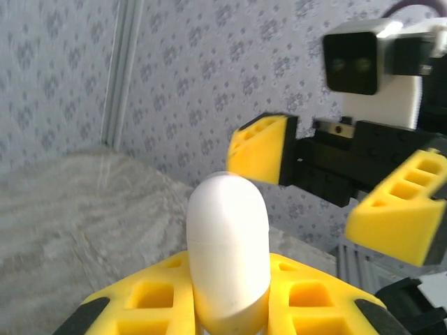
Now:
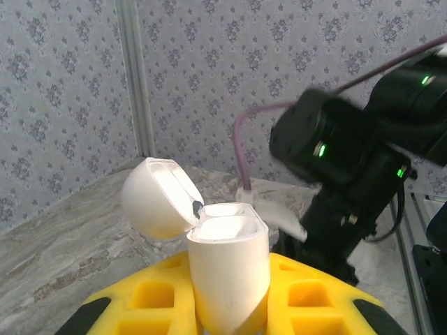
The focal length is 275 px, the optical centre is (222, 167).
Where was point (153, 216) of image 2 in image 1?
moved
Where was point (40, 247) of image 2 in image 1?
out of view
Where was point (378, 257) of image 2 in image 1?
hidden
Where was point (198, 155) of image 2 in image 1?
[165, 160]
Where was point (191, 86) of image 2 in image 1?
[178, 89]
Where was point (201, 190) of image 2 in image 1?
[161, 199]
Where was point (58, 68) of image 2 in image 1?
[38, 27]
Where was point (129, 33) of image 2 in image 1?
[128, 13]
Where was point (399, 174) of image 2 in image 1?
moved
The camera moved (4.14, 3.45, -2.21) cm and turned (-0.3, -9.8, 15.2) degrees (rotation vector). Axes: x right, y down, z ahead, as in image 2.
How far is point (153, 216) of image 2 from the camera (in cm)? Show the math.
In image 1: it moved, so can't triangulate
Estimated depth ~ 7.4 cm
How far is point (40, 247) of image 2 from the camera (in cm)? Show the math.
In image 1: out of view, so can't triangulate
Estimated depth ~ 48.8 cm
